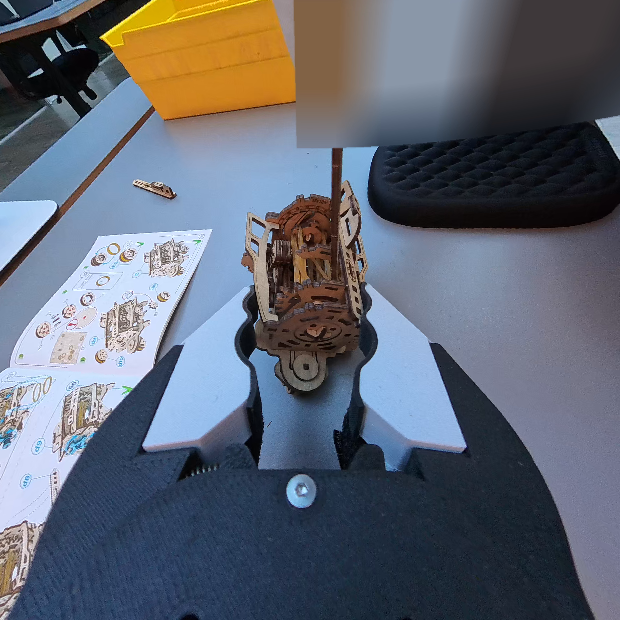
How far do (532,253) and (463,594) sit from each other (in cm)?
21.8

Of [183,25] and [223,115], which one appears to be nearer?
[183,25]

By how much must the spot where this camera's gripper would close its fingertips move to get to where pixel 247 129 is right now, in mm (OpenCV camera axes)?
(-85, -235, 206)

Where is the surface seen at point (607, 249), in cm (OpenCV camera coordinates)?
(20.3, -4.1, 17.8)

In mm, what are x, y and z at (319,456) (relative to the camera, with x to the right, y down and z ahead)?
(5, 83, 147)

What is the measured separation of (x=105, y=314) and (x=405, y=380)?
0.254 metres

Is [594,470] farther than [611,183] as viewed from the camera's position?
No

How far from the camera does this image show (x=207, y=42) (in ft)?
1.052

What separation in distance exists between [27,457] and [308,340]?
0.211 metres

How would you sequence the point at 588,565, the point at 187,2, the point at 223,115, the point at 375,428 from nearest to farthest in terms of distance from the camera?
the point at 375,428, the point at 588,565, the point at 223,115, the point at 187,2

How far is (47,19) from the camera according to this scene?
1370 mm

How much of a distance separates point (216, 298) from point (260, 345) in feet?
0.321

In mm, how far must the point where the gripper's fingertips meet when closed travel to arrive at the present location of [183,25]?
389

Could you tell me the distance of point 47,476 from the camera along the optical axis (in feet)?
0.547

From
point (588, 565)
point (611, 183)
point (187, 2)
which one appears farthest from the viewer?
point (187, 2)

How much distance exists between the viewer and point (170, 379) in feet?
0.259

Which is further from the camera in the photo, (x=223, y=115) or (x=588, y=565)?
(x=223, y=115)

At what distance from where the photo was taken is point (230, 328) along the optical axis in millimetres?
100

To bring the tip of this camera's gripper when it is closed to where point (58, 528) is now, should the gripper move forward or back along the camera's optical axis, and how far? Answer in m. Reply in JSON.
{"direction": "back", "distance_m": 0.104}

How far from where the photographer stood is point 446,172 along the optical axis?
0.709 feet

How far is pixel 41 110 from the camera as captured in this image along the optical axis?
3.260m

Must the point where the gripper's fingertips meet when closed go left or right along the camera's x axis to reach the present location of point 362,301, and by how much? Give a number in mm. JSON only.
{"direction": "right", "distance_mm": 26}

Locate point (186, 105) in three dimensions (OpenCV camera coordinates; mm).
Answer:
(-188, -311, 396)

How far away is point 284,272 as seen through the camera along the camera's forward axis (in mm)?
155

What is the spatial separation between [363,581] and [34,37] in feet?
9.185

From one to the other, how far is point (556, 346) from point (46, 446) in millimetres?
331

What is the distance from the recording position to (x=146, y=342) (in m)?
0.202
